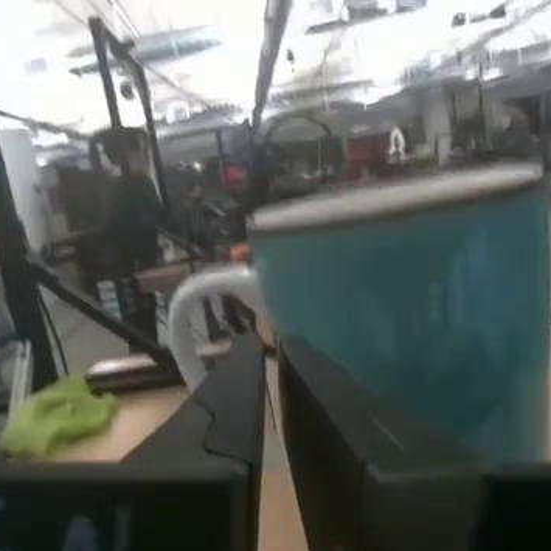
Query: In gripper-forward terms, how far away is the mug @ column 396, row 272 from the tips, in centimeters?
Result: About 5.0 centimeters.
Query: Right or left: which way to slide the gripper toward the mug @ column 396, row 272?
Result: For the mug @ column 396, row 272, it's right.
